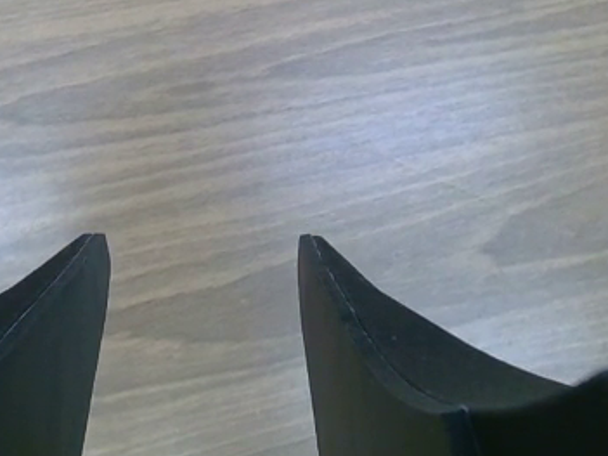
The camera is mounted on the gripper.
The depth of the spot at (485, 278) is 12.7 inches.
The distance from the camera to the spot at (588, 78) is 12.9 inches.
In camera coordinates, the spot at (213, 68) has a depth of 11.1 inches.
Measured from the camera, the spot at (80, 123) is 10.6 inches away.
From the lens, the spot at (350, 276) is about 4.7 inches away.
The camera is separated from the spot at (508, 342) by 12.9 inches.
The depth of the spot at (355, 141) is 11.9 inches.
